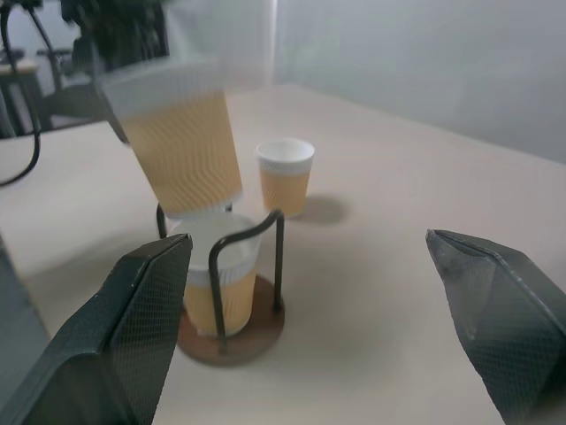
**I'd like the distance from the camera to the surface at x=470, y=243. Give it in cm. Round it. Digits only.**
8

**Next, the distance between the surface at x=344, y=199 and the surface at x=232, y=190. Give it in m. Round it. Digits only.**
0.26

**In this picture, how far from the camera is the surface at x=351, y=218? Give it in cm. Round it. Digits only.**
44

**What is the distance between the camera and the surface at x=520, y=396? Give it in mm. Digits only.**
65

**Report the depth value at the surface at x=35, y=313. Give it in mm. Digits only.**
315

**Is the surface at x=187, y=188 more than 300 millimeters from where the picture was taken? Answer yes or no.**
no

